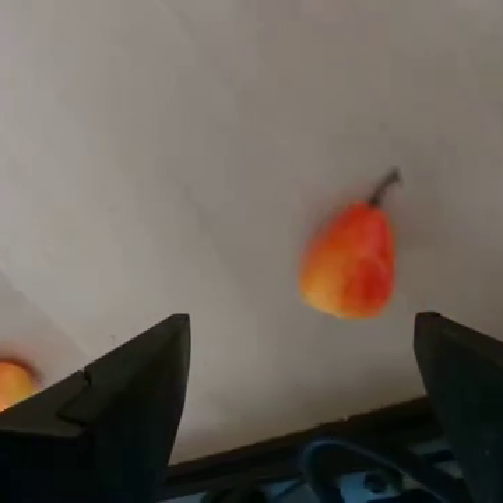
* **end effector tip to the red-orange pear-shaped fruit seen at (347, 280) distance (inches):** 1.1
